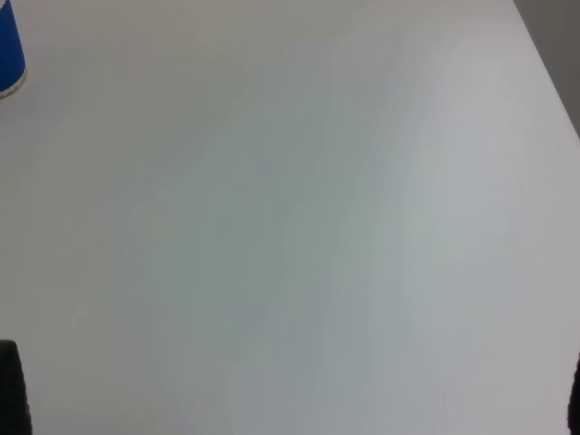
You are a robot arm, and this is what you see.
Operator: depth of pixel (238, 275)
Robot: 392 millimeters
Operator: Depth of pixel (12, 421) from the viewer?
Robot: 110 millimeters
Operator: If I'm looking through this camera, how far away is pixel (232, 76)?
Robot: 495 millimeters
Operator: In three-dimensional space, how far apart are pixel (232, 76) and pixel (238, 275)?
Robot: 175 millimeters
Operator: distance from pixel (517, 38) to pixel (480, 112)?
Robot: 95 millimeters
